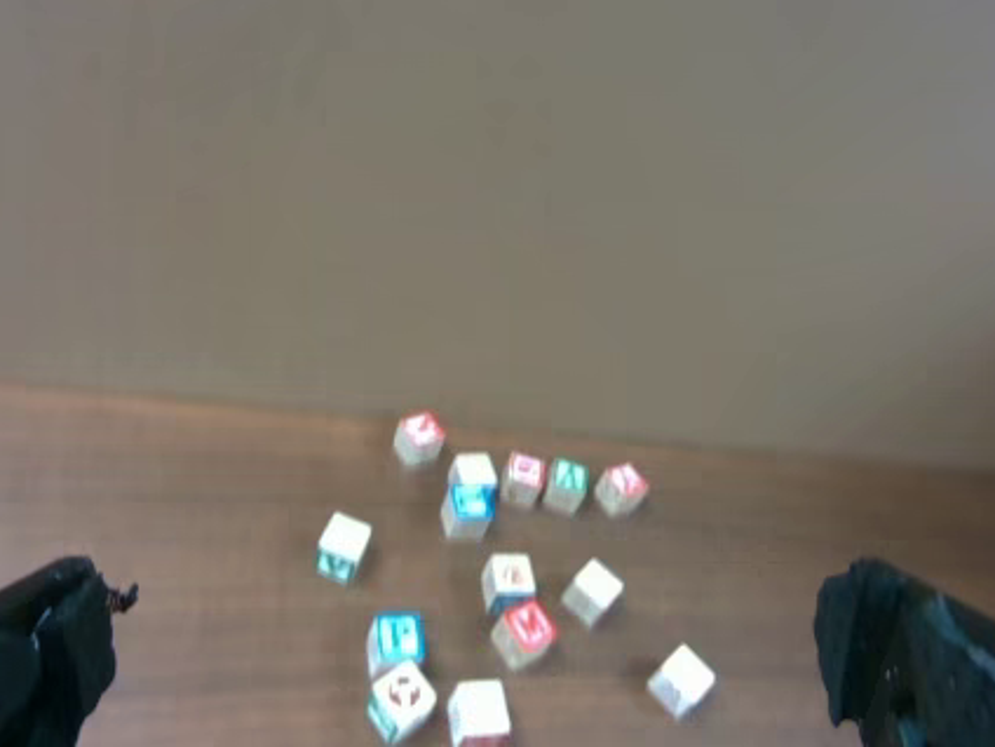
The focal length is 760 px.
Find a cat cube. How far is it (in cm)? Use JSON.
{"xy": [681, 680], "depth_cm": 52.6}
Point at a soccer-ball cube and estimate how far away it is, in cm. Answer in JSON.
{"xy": [348, 534], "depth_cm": 53.8}
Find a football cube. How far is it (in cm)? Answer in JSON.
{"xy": [526, 466], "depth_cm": 63.4}
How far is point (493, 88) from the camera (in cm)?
48.9
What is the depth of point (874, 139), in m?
0.56
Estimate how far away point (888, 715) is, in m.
0.09
